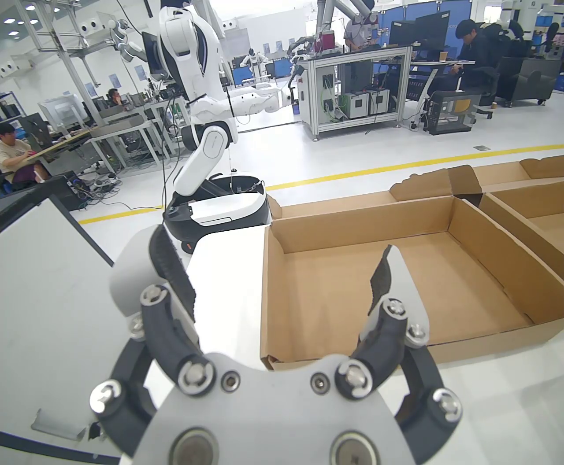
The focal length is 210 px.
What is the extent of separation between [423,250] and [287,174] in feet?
6.820

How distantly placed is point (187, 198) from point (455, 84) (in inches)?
129.74

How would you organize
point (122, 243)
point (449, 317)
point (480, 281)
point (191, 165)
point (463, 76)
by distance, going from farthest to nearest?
point (463, 76) → point (122, 243) → point (191, 165) → point (480, 281) → point (449, 317)

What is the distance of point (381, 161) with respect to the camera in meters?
2.157

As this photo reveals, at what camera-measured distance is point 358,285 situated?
12.25 inches

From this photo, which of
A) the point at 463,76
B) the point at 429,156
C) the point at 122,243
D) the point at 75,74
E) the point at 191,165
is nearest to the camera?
the point at 191,165

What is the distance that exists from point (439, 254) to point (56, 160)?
13.576 ft

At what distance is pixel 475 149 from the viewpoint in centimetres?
205.7

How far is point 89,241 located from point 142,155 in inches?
153.23

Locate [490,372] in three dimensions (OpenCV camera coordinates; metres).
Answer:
(0.229, 0.146, 0.200)

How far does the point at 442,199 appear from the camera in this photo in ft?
1.102

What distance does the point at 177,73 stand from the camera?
89.1 centimetres

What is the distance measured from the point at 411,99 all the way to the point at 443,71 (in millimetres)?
459

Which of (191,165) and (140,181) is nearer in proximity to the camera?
(191,165)

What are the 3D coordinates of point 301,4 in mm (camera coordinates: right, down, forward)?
(518, -4614, 3875)

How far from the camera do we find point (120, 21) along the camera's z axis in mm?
2435

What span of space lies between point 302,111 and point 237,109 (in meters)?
2.511

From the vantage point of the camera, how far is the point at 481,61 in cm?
221.2

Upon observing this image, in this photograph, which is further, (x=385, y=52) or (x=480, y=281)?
(x=385, y=52)

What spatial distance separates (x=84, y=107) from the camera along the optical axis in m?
3.108

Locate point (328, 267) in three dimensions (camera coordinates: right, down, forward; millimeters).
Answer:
(88, 52, 348)

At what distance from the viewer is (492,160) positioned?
1.861 meters
